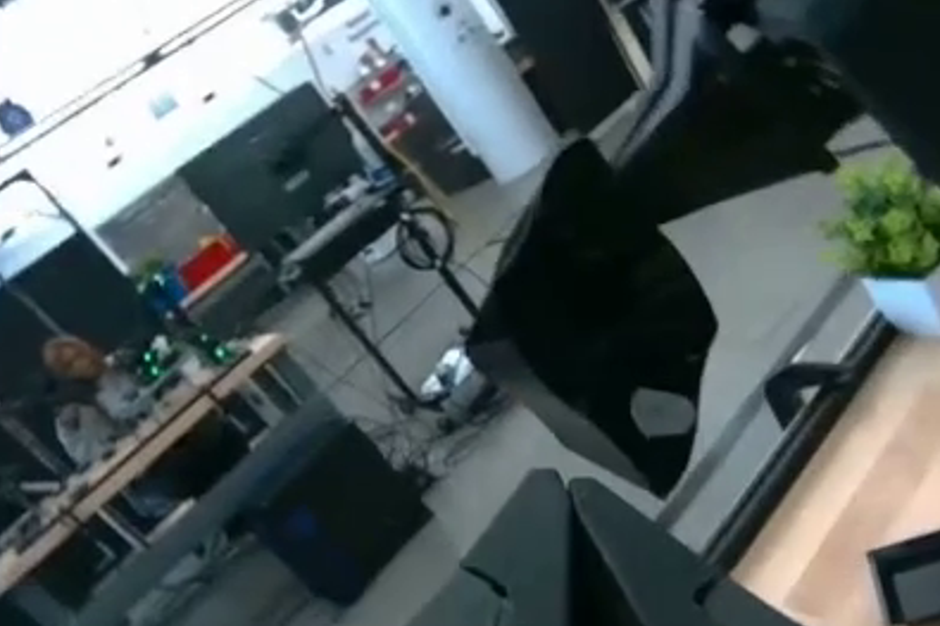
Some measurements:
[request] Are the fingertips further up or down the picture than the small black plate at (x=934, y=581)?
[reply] Up.
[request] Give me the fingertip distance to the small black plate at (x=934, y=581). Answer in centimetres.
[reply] About 43.9 centimetres.
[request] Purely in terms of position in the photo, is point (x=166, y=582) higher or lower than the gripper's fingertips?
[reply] Lower.
